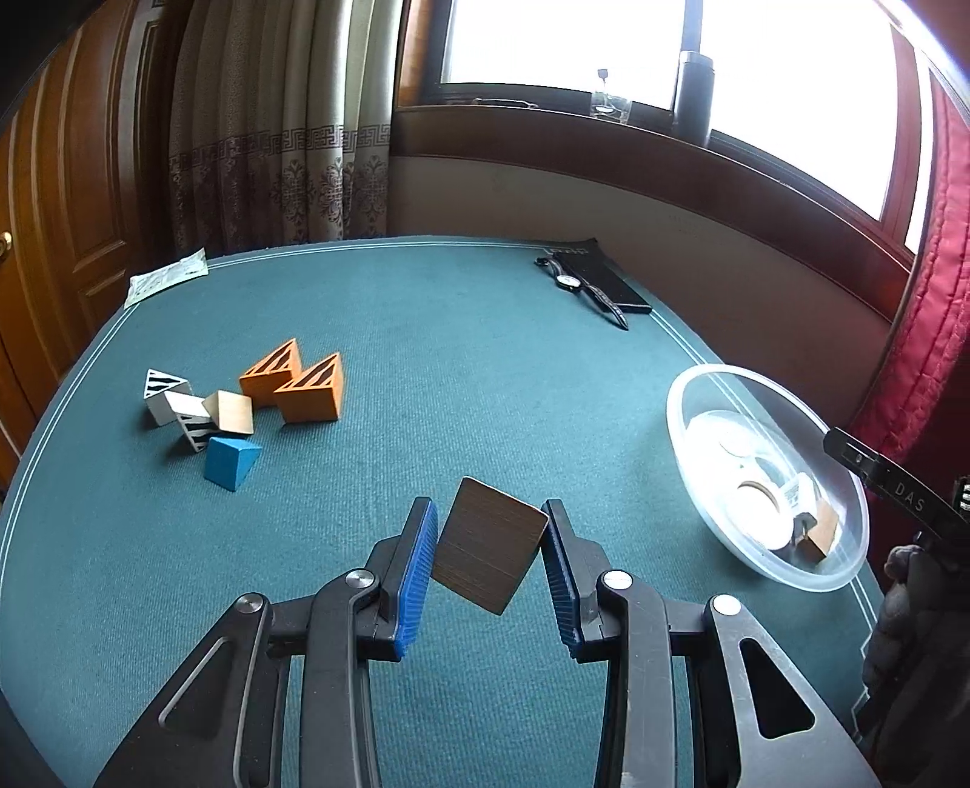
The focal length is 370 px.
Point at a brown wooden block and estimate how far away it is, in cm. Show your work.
Position in the image: (486, 548)
Endpoints: (443, 527), (529, 567)
Apparent size = sqrt((529 - 443)**2 + (567 - 527)**2) = 95 px
Physical size ~ 2.9 cm
Distance from the camera = focal length * physical size / apparent size = 370 * 2.9 / 95 = 11.3 cm
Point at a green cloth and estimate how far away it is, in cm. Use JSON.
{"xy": [476, 368], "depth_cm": 30.0}
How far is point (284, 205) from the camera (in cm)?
60.2
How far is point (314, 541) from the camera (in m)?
0.176
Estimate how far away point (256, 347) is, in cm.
28.9
